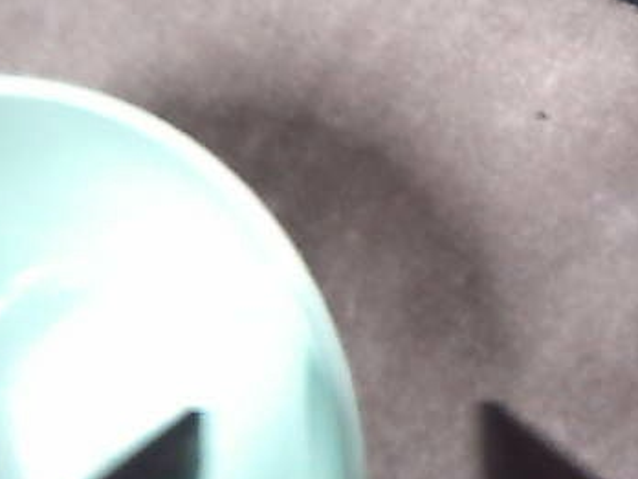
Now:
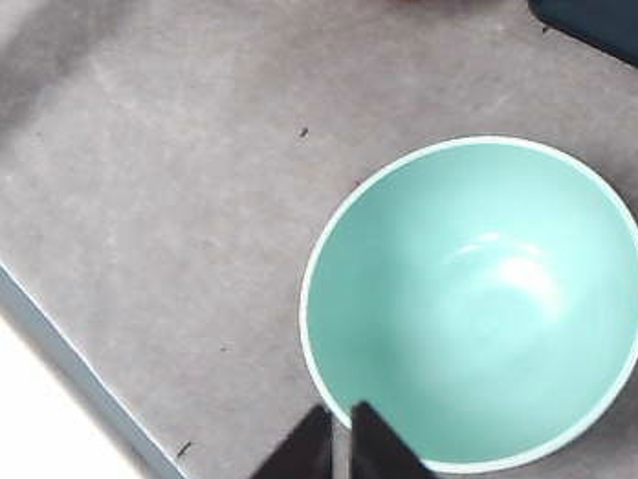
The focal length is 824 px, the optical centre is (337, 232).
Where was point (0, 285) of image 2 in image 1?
out of view
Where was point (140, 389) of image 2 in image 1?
out of view
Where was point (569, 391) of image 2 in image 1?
out of view
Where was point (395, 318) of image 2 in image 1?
out of view
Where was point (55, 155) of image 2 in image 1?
out of view
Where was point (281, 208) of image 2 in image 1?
out of view
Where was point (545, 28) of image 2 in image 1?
out of view
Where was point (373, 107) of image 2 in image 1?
out of view
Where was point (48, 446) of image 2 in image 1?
out of view
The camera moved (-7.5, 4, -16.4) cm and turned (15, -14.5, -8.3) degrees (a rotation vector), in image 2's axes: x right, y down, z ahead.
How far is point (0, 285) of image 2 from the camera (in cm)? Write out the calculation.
Match in image 1: out of view, so can't triangulate
Depth ≈ 43.8 cm
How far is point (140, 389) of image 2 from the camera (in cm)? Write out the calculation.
Match in image 1: out of view, so can't triangulate
Depth ≈ 37.5 cm
